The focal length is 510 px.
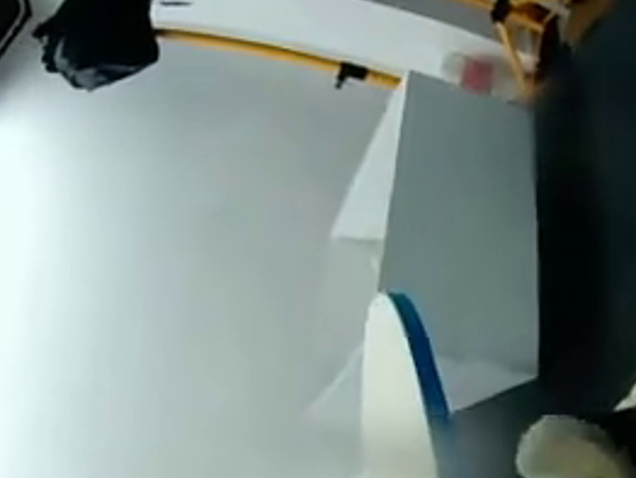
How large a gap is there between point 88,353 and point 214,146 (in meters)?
0.82

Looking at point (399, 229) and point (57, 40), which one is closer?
point (399, 229)

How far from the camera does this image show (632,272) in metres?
0.29

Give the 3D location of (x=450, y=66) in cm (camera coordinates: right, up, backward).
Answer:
(55.1, 80.8, -220.4)

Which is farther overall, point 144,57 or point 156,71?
point 156,71

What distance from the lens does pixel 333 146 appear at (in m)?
1.86

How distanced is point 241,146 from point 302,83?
1.161ft

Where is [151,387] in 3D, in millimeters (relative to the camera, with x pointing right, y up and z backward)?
(-541, -432, -1523)

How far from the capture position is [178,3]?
1953 millimetres

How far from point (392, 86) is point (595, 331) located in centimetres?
129.3

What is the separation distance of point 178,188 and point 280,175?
14.17 inches

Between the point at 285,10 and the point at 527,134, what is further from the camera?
the point at 285,10

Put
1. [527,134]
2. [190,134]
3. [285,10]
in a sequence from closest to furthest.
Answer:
[527,134] → [190,134] → [285,10]

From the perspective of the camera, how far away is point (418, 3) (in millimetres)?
2062

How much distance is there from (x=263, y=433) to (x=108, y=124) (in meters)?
1.29

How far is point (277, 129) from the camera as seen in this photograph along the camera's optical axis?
1.87 m

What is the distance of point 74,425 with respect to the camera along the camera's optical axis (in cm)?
144.3

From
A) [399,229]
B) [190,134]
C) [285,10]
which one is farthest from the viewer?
[285,10]

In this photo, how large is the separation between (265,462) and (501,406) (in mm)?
1231

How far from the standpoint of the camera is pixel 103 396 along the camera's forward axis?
1.49 m

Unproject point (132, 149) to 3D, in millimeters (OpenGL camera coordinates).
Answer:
(-695, 360, -1817)

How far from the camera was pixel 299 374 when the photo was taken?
5.214 ft

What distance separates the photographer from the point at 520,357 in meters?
0.38
